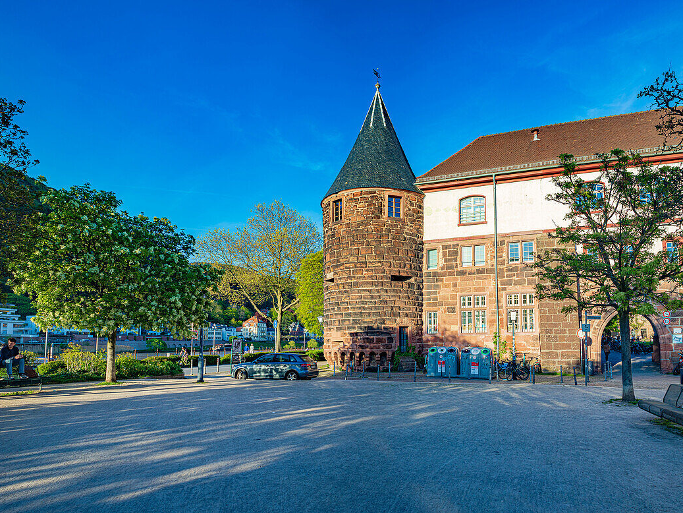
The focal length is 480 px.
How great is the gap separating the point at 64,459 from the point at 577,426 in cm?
1056

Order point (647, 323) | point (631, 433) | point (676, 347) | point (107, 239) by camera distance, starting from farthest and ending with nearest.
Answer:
1. point (647, 323)
2. point (676, 347)
3. point (107, 239)
4. point (631, 433)

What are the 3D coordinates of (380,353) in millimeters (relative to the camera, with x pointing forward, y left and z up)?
(29572, -2400, -5936)

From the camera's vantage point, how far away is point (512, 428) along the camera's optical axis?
10.9m

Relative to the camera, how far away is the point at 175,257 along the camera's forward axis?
22.3m

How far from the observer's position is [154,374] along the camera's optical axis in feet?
85.3

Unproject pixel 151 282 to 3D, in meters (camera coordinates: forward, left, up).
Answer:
(21.10, 8.25, -1.13)

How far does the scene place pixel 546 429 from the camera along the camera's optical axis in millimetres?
10780

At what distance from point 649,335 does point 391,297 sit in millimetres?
43838

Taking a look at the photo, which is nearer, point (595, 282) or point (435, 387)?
point (595, 282)

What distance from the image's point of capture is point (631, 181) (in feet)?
53.8

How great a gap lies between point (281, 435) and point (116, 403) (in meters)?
8.14

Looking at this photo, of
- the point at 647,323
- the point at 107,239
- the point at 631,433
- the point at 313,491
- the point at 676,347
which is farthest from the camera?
the point at 647,323

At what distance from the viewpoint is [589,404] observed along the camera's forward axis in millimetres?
14929

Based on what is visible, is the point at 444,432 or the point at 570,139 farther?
the point at 570,139

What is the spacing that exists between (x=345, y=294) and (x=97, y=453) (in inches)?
895

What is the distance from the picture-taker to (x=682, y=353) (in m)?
24.7

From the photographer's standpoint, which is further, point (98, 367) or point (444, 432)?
point (98, 367)

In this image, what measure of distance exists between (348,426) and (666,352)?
72.4 ft

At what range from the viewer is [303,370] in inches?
975

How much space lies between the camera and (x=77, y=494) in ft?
21.0

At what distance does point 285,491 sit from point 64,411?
33.8ft

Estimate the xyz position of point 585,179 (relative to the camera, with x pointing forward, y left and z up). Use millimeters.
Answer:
(27756, -14221, 4501)
